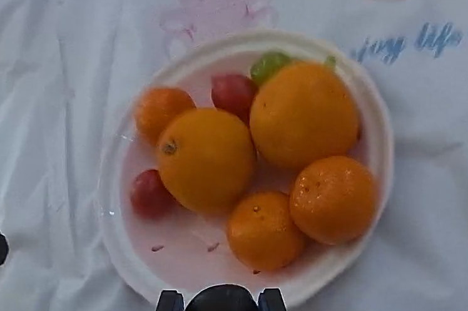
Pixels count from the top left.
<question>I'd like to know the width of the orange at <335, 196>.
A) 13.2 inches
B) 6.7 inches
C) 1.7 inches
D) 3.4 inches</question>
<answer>C) 1.7 inches</answer>
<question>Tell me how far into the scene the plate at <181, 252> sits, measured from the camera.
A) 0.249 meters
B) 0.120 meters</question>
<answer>A) 0.249 meters</answer>
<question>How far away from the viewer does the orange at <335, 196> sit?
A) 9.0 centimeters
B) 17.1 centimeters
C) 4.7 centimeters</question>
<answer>B) 17.1 centimeters</answer>
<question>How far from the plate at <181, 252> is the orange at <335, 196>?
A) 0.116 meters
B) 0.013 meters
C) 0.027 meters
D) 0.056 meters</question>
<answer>A) 0.116 meters</answer>
